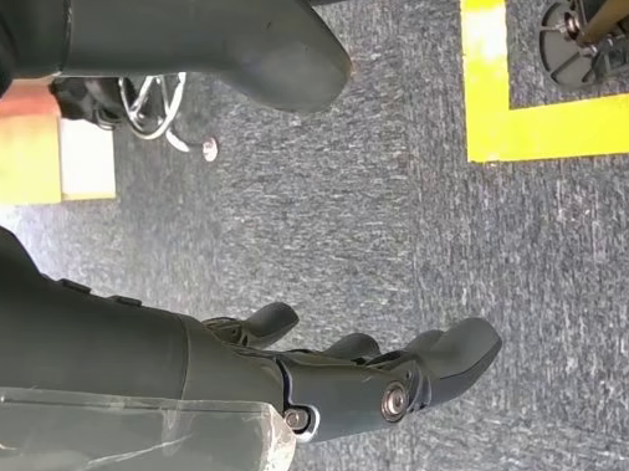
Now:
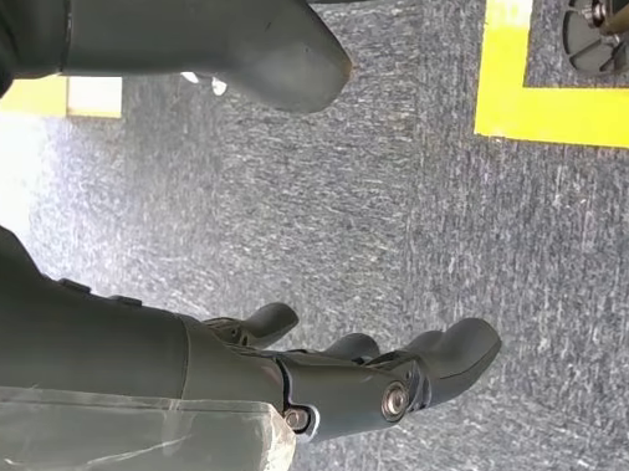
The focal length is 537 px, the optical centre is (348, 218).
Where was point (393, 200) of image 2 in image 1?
[396, 239]
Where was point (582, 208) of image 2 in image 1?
[587, 219]
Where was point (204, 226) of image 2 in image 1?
[208, 294]
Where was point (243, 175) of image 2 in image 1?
[242, 237]
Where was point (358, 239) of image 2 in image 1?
[366, 284]
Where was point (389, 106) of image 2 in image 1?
[380, 147]
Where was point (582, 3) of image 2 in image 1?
[554, 20]
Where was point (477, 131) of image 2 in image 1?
[471, 158]
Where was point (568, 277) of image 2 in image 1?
[585, 291]
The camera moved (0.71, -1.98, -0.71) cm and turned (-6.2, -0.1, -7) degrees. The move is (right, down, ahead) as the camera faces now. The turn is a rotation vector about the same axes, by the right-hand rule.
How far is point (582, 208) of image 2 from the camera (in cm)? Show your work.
In image 1: (587, 219)
Lens distortion: small
Corrected for the turn = (587, 219) rotated by (6.2, 0.1, 7) degrees = (590, 190)
Disparity in y = 190 - 208 = -18 px
Pixels from centre = 190 - 218 = -28 px
Depth = (focal length * move down - pixels from centre * move ahead) / disparity = (537 * (-1.98) - (-28) * (-0.71)) / (-18) = (-1063.26 - 19.88) / (-18) = -1083.14 / (-18) = 60.2 cm
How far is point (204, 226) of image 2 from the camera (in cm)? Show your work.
In image 1: (208, 294)
Lens distortion: small
Corrected for the turn = (208, 294) rotated by (6.2, 0.1, 7) degrees = (205, 218)
Disparity in y = 218 - 226 = -8 px, too small to triangulate
Depth ≈ 122.4 cm
